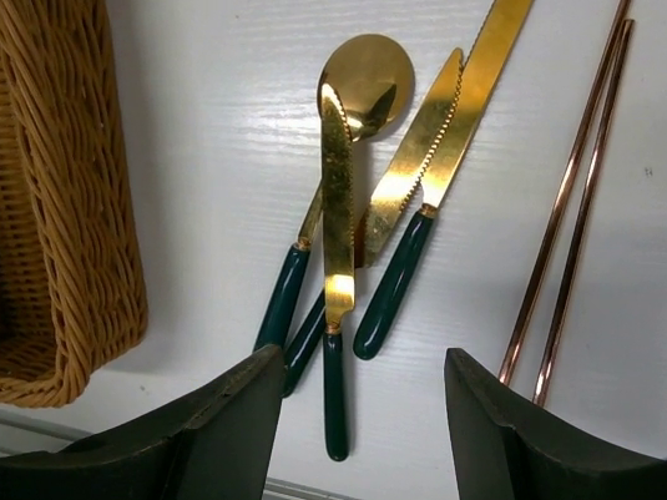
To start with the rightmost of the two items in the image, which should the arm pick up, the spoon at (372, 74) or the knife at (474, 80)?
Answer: the knife
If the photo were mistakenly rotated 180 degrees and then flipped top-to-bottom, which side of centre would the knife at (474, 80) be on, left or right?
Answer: left
